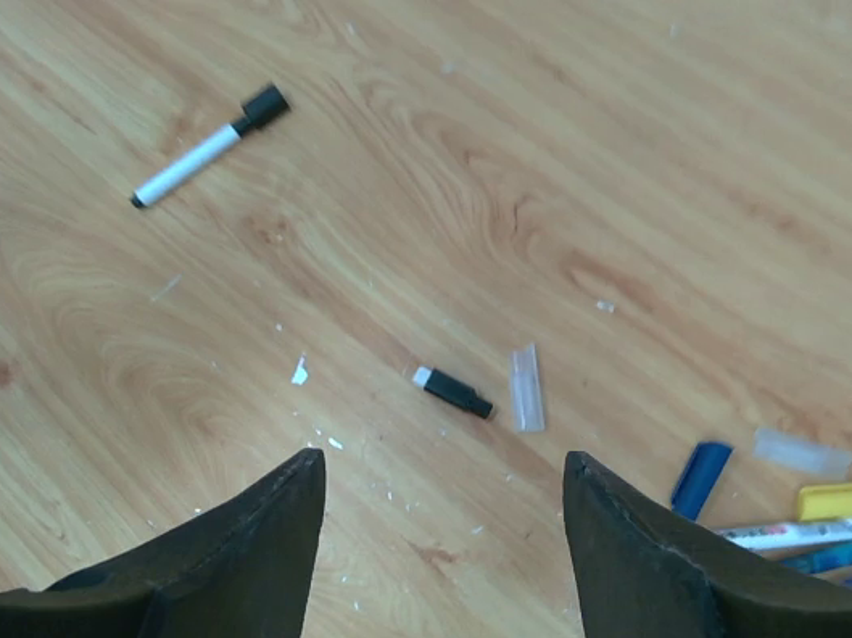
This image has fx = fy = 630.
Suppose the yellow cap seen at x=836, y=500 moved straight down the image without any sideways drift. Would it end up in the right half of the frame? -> yes
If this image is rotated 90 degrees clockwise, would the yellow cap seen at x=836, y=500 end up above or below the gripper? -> below
